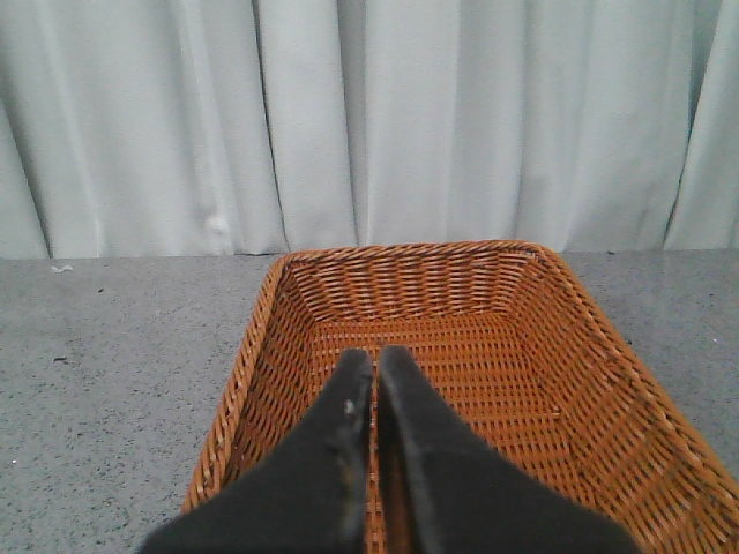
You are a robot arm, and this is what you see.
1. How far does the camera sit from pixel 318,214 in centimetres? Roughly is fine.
roughly 64 centimetres
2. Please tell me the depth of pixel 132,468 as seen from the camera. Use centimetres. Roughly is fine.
roughly 37 centimetres
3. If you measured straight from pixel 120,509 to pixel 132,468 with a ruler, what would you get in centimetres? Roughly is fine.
roughly 3 centimetres
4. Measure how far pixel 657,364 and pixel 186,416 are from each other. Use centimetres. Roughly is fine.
roughly 36 centimetres
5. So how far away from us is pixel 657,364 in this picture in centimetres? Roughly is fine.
roughly 45 centimetres
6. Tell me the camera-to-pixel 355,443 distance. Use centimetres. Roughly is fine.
roughly 7 centimetres
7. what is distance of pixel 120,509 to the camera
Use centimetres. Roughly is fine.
roughly 34 centimetres
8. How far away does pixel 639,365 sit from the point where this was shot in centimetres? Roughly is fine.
roughly 33 centimetres
